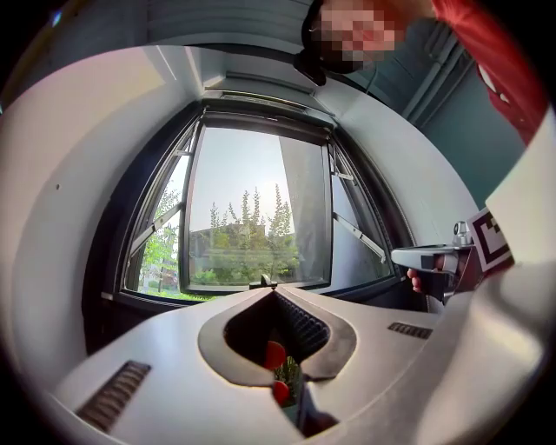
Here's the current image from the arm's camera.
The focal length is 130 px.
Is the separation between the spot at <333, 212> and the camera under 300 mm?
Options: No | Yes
No

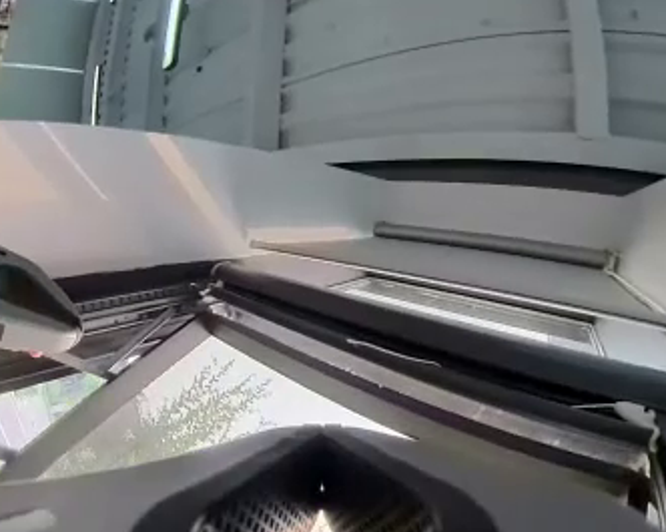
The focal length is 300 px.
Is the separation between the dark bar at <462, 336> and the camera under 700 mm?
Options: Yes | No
Yes

